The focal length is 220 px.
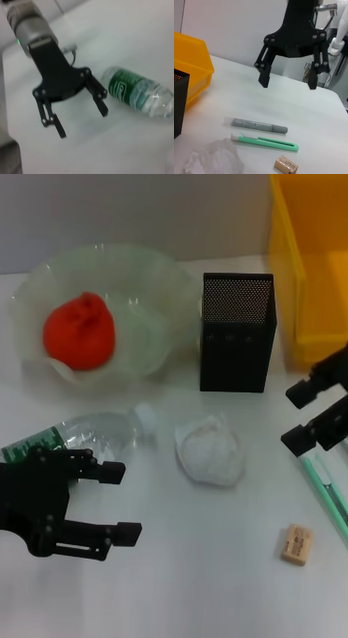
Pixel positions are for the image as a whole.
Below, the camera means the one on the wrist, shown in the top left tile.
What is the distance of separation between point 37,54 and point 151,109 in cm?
19.9

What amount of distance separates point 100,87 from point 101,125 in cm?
13.0

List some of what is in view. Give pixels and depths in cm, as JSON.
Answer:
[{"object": "bottle", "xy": [143, 96], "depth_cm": 35.9}]

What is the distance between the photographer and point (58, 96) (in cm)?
30.9

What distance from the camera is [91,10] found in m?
0.73

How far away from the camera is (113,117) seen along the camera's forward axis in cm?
42.1

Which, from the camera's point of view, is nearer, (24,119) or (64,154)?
(64,154)

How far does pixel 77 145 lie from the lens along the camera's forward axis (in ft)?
1.37

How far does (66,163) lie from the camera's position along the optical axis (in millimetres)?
402

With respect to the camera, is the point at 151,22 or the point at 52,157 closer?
the point at 52,157

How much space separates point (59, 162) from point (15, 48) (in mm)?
487

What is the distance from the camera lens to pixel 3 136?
4.974 feet

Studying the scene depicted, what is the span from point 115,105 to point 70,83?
155mm

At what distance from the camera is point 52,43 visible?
0.35 meters

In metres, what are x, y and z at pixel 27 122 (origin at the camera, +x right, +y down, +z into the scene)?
(-0.134, 0.081, 0.511)

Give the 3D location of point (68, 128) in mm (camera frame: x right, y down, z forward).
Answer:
(-37, 84, 452)

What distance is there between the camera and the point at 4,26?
0.77m

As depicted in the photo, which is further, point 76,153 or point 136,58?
point 136,58
